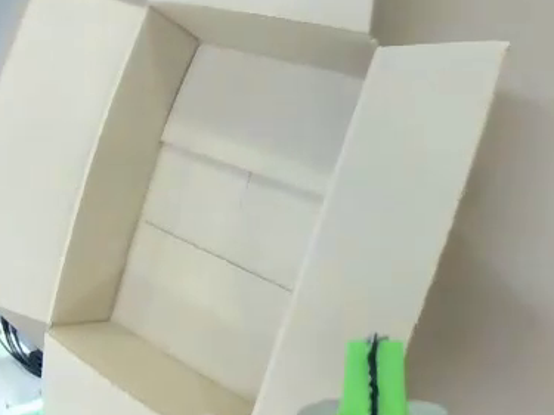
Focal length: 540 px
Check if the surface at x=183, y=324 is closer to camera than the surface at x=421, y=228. no
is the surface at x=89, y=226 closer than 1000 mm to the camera yes
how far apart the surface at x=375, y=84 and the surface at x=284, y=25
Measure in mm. 110 mm
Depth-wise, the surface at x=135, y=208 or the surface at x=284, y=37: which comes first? the surface at x=284, y=37
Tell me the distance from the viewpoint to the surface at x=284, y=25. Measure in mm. 437 mm
